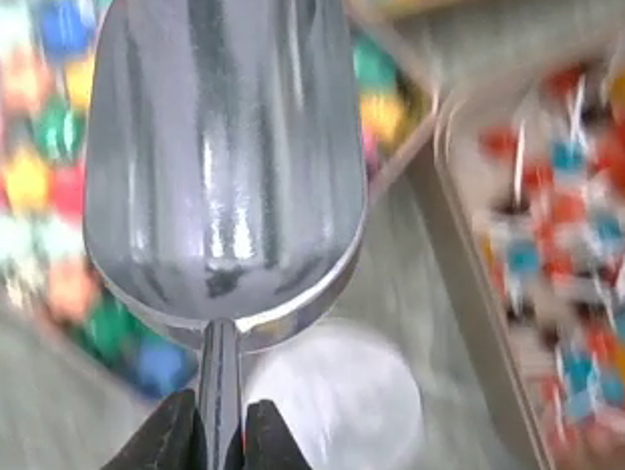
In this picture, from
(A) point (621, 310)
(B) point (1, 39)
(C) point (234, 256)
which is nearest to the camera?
(C) point (234, 256)

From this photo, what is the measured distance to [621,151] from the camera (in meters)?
0.36

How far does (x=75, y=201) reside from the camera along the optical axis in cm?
32.4

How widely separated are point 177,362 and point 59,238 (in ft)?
0.24

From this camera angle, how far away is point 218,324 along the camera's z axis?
14.0cm

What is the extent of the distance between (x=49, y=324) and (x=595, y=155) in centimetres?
25.0

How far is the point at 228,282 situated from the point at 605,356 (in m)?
0.28

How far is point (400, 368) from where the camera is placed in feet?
1.18

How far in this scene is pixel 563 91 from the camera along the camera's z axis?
36.0cm

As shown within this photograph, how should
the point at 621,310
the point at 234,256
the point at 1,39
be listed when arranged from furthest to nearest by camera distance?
the point at 621,310
the point at 1,39
the point at 234,256

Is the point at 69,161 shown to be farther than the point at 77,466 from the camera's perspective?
No

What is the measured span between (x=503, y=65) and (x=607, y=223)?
0.279 ft

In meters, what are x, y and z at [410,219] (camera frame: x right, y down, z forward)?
(0.044, -0.006, 0.365)

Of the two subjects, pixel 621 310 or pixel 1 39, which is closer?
pixel 1 39

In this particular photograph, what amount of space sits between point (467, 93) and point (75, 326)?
0.605ft

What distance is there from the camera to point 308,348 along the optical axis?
35.2 cm

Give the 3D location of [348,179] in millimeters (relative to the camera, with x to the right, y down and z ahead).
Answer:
(6, -10, 150)

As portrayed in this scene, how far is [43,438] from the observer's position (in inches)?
13.77

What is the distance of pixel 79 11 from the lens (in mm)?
318

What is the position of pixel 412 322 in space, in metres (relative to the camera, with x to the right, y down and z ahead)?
(0.046, 0.041, 0.370)

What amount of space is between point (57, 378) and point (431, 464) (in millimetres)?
182

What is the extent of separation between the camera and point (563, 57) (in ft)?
1.14

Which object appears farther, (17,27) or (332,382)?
(332,382)
